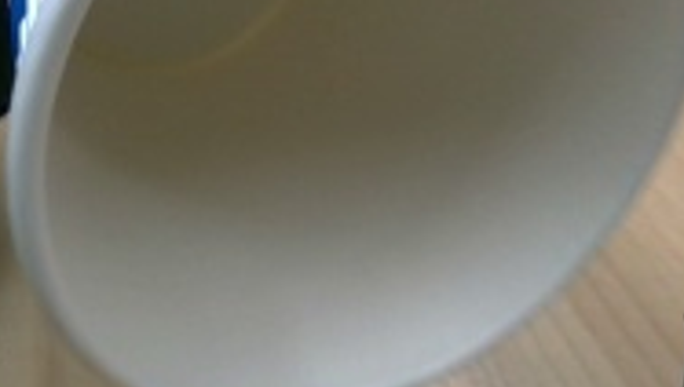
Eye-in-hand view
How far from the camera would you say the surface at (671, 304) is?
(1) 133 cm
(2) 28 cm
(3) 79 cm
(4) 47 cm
(2) 28 cm
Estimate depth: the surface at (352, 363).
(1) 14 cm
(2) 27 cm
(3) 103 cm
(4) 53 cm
(1) 14 cm
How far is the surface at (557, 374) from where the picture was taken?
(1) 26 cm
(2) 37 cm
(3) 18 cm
(1) 26 cm
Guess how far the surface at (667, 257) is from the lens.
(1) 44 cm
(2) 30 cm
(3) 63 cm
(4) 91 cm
(2) 30 cm
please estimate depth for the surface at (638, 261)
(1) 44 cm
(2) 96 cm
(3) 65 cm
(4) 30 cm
(4) 30 cm
